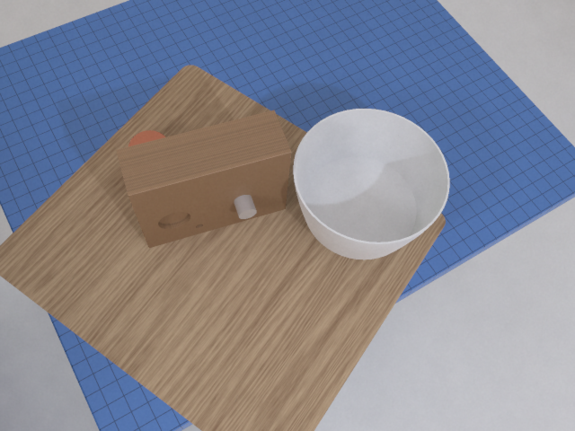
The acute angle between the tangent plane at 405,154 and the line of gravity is 12 deg.
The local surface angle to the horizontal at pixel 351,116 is 82 deg.
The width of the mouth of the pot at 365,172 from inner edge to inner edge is 18.0 cm.
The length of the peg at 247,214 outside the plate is 2.0 cm.
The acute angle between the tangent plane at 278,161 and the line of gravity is 0 deg.
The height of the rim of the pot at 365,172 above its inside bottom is 8.2 cm.
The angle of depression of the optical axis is 63 deg.
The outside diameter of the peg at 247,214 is 2.2 cm.
